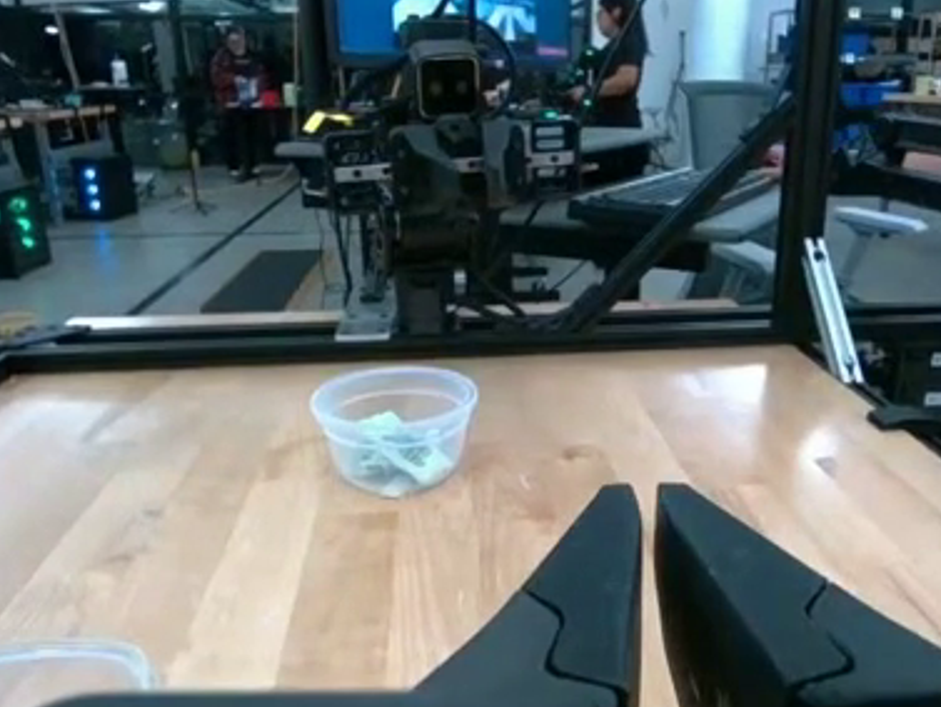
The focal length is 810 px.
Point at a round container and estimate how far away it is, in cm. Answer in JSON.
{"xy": [385, 398], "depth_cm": 57.0}
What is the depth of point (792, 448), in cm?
58.3
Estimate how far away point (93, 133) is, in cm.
457.6
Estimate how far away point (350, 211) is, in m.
0.571
